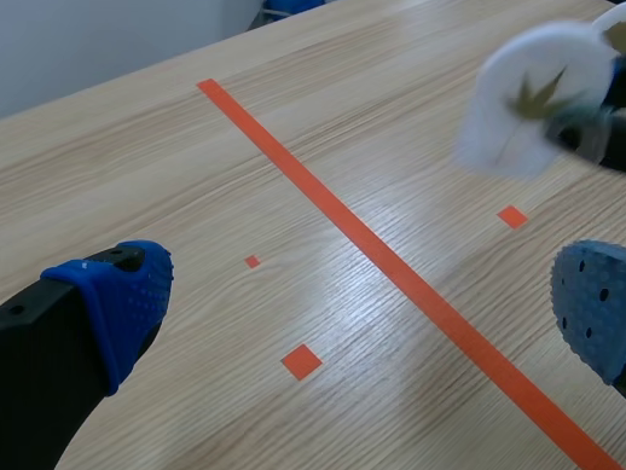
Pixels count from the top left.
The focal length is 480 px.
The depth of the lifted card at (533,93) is 20.7 cm.
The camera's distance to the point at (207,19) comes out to 151.1 cm.
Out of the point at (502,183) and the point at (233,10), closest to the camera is the point at (502,183).
